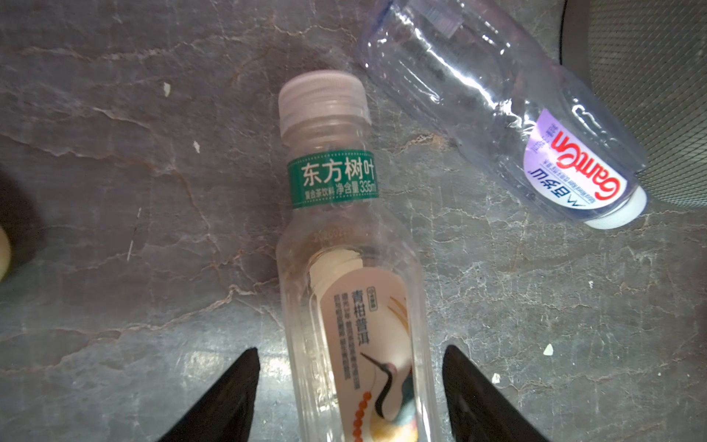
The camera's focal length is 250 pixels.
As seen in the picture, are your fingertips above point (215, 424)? Yes
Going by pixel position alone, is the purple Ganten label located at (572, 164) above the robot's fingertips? Yes
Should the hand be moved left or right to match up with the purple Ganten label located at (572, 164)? Right
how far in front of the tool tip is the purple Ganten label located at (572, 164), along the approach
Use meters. Roughly 0.055 m
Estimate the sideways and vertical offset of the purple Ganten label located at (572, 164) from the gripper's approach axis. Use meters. Right: 0.107 m; up: 0.057 m
